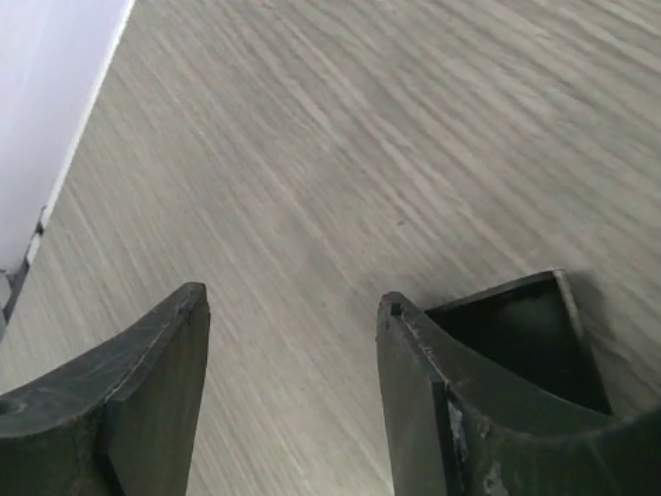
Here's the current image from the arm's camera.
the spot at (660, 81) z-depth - 0.117 m.
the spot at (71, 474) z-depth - 0.063 m.
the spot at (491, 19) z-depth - 0.142 m.
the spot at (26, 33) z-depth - 0.325 m.
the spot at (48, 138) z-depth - 0.370 m.
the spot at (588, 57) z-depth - 0.126 m.
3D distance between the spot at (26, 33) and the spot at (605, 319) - 0.329 m.
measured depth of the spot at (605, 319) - 0.122 m.
